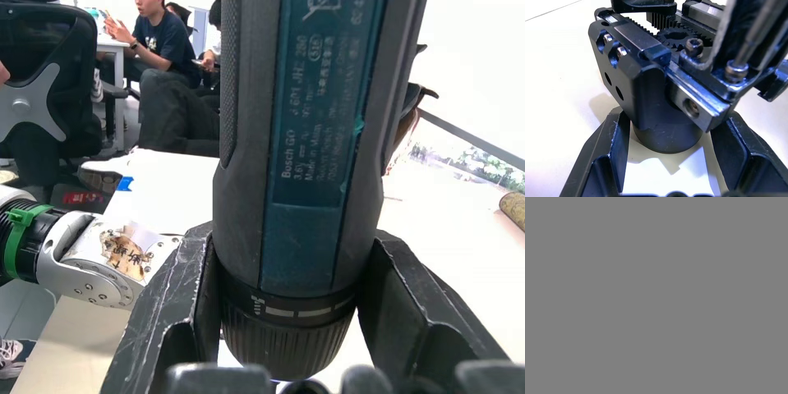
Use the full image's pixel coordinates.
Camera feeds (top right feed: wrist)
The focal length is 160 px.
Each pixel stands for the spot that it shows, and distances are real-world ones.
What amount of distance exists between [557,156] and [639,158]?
47mm

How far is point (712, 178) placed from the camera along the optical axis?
0.089 meters

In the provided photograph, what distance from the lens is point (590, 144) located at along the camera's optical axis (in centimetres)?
6.4

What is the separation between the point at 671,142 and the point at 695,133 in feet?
0.046

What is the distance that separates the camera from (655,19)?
0.079 metres

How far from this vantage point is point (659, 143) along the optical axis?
8.5 centimetres

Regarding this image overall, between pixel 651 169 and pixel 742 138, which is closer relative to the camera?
pixel 742 138

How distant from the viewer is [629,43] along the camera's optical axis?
0.060 metres

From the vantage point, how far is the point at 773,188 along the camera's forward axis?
57 millimetres

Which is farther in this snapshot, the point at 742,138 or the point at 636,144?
the point at 636,144

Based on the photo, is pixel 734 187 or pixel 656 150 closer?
pixel 734 187

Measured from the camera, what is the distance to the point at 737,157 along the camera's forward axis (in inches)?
2.54

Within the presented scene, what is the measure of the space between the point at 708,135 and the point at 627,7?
8.5 centimetres

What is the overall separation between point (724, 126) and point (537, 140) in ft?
0.349

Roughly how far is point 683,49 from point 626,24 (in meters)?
0.027

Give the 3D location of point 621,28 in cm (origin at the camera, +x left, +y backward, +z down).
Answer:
(1.5, -6.6, -2.9)

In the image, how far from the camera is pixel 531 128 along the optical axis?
0.331 feet

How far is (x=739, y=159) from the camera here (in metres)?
0.064

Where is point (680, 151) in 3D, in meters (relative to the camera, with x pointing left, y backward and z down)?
(-0.014, -0.093, 0.031)

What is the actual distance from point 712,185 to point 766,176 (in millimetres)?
36

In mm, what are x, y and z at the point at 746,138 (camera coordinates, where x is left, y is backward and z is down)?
(-35, -63, 16)
